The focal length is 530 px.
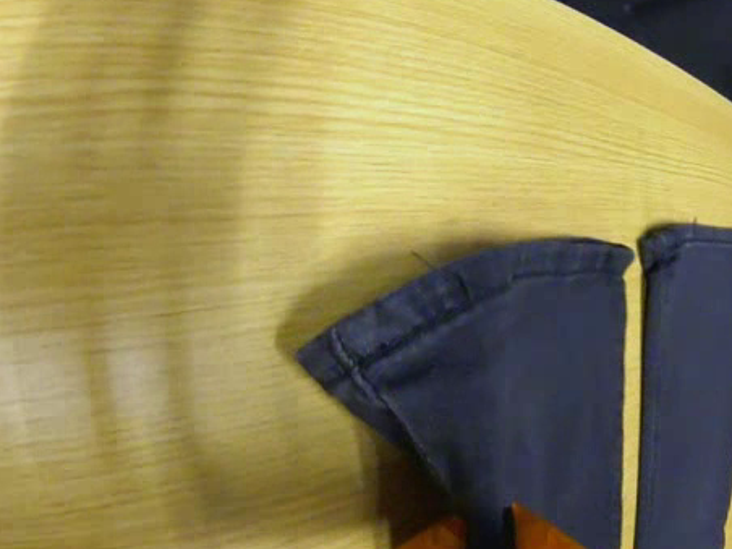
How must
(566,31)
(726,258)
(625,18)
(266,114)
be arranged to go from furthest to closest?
(625,18), (726,258), (566,31), (266,114)

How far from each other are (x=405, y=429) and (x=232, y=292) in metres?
0.069

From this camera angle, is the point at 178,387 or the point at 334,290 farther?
the point at 334,290

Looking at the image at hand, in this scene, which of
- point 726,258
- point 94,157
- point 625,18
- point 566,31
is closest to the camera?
point 94,157

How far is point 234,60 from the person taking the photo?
0.453 feet

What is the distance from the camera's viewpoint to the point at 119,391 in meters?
0.121

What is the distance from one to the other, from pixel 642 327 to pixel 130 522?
0.249 metres

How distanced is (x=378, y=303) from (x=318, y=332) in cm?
2.0

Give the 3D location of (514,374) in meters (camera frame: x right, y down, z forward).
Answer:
(0.051, 0.040, 0.174)

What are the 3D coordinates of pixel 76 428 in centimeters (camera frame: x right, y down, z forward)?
(-7.7, 4.1, 11.4)

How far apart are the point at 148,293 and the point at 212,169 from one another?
41mm

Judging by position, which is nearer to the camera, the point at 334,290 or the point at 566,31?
the point at 334,290

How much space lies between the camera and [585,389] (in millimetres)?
201

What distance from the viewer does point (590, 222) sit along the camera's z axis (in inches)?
8.66

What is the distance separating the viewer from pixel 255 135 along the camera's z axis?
0.468 ft

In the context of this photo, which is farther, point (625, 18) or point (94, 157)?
point (625, 18)

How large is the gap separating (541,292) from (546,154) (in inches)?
2.74

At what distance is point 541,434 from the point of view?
18.2 centimetres

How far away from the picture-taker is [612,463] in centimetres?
21.1

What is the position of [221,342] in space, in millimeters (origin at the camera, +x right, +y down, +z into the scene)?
(-40, 20, 136)

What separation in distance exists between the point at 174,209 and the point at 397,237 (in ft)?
0.234

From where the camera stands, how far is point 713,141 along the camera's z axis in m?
0.312

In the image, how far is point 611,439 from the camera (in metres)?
0.211
